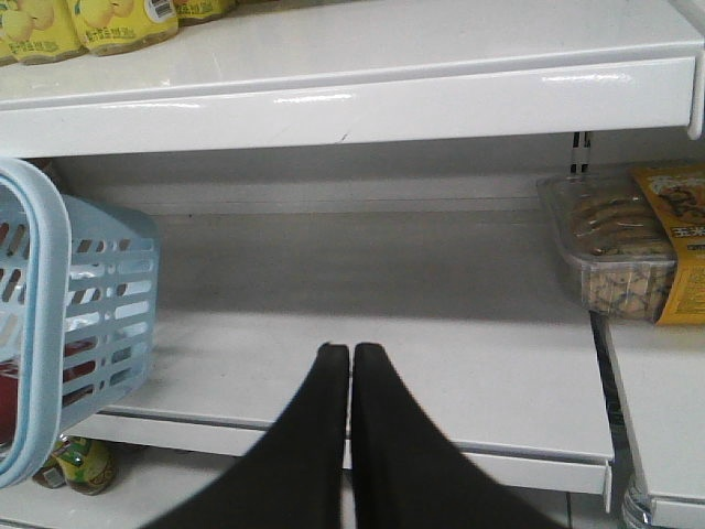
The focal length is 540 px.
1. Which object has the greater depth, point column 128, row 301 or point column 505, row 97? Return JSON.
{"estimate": "point column 128, row 301"}
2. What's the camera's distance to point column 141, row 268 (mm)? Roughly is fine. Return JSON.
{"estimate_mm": 478}
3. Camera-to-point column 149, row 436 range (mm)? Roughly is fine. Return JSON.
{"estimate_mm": 522}
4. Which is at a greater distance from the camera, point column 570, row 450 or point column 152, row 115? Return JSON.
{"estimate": "point column 570, row 450"}
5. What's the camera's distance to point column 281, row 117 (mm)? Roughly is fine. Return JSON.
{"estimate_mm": 290}
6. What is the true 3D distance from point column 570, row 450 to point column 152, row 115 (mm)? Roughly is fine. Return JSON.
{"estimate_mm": 369}
